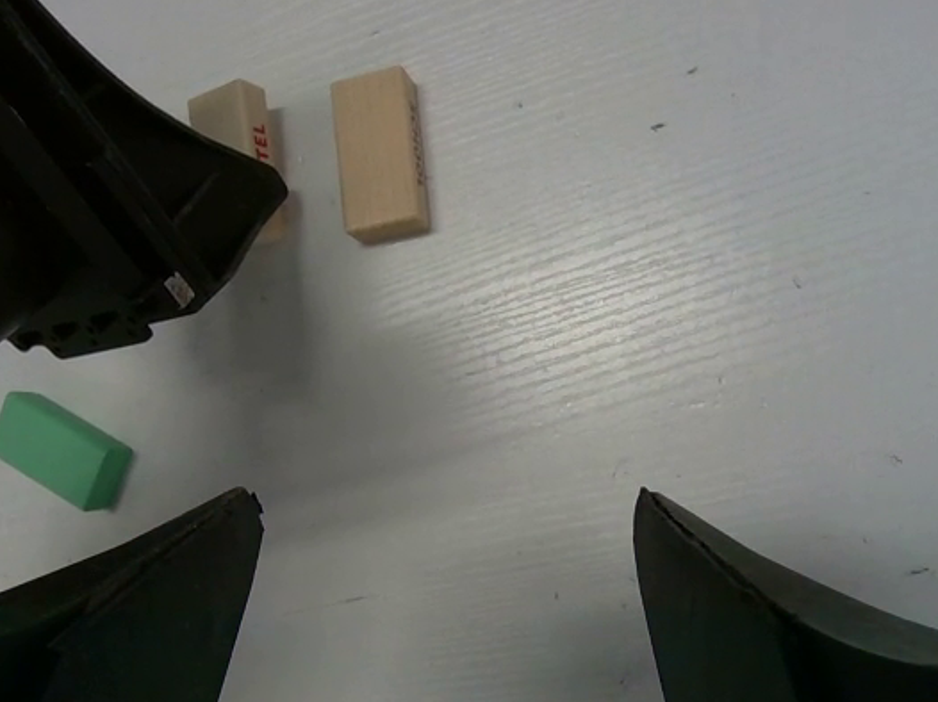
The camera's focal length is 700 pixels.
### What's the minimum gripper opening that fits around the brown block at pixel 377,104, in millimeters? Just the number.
32

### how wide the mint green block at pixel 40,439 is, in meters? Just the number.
0.032

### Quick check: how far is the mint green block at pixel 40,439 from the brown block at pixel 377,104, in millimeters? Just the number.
201

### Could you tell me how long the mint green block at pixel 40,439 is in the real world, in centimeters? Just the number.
6.3

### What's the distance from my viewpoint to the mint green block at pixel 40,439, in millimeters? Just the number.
299

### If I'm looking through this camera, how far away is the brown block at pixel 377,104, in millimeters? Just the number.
258

